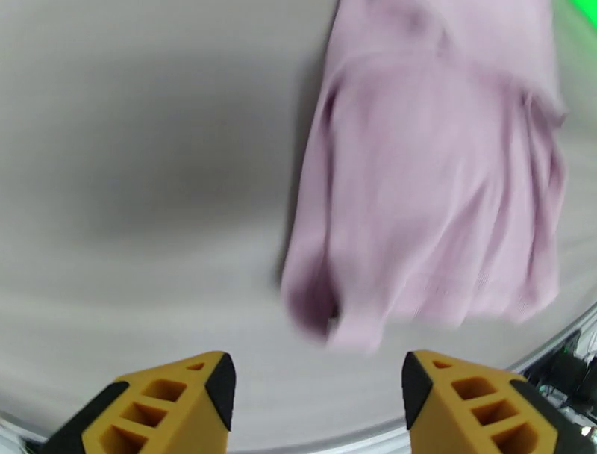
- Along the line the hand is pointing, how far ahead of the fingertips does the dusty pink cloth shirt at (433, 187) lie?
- 0.117 m
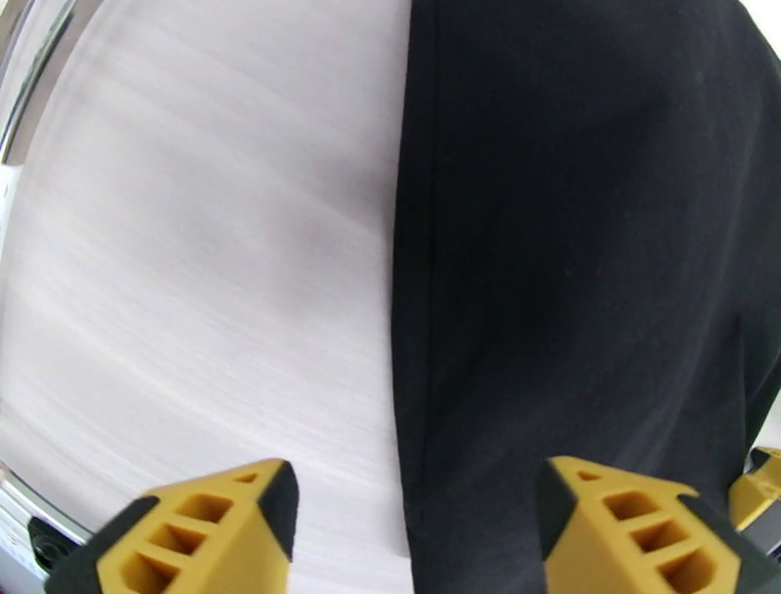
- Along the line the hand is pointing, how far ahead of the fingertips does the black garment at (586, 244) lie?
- 0.087 m
